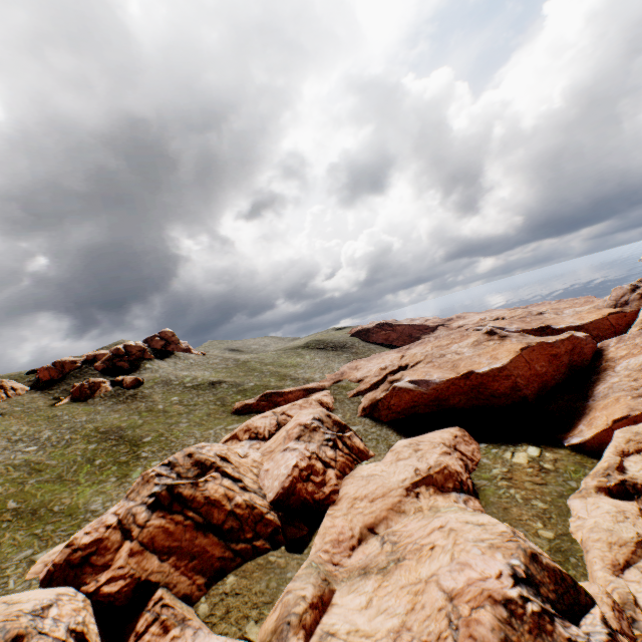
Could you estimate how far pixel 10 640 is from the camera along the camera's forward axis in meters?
16.6

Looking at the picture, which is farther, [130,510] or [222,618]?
[130,510]

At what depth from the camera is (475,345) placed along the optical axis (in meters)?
66.1

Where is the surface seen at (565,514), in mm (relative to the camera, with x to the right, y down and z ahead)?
(21877, 17295, 28750)

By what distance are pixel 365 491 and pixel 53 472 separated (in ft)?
124

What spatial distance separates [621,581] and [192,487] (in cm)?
3178

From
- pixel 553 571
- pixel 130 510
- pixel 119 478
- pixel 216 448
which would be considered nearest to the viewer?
pixel 553 571

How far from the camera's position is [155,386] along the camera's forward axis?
65000mm

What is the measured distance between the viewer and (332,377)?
66875 millimetres

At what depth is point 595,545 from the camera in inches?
917

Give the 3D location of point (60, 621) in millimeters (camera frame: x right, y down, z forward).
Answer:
(-15091, 17417, 18609)

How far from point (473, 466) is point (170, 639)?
31562mm

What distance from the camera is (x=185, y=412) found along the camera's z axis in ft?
183

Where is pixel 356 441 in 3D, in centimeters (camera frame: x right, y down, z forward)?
(442, 1499, 3981)

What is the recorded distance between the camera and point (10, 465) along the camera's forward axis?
1566 inches

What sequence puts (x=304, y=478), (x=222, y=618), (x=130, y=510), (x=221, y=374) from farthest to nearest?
1. (x=221, y=374)
2. (x=304, y=478)
3. (x=130, y=510)
4. (x=222, y=618)

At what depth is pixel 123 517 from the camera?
25953 millimetres

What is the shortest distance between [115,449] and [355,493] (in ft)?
112

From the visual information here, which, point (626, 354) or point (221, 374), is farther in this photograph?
point (221, 374)

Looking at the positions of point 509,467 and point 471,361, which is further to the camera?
point 471,361

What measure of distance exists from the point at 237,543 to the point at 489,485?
25169mm

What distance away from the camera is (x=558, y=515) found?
2869cm

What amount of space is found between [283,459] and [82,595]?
17952 millimetres
